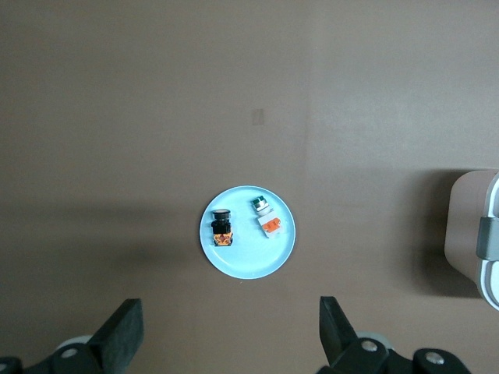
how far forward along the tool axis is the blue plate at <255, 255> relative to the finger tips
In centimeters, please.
About 42.3 cm.

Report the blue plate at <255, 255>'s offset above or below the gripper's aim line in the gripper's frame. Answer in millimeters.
Down by 103 mm.

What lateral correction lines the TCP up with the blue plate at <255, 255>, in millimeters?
Right by 15 mm.

